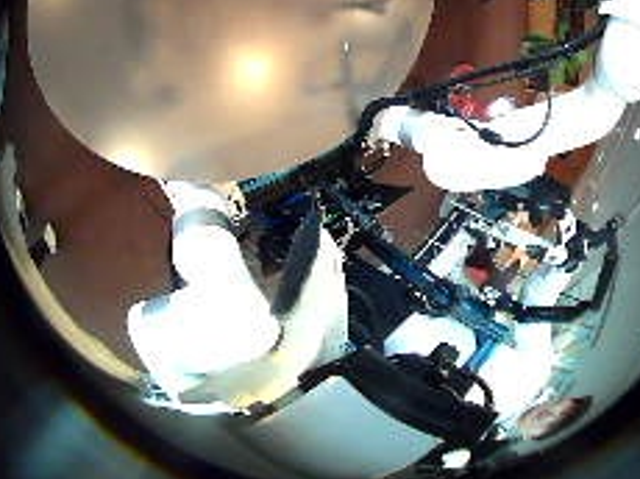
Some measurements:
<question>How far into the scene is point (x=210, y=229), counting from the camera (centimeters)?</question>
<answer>roughly 28.8 centimetres</answer>
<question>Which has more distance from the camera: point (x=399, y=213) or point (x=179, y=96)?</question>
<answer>point (x=399, y=213)</answer>
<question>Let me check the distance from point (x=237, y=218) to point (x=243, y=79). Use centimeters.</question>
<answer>roughly 31.9 centimetres</answer>
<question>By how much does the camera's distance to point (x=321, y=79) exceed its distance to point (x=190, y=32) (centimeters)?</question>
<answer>roughly 12.1 centimetres</answer>
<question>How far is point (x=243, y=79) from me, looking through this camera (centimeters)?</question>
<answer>roughly 24.1 centimetres</answer>
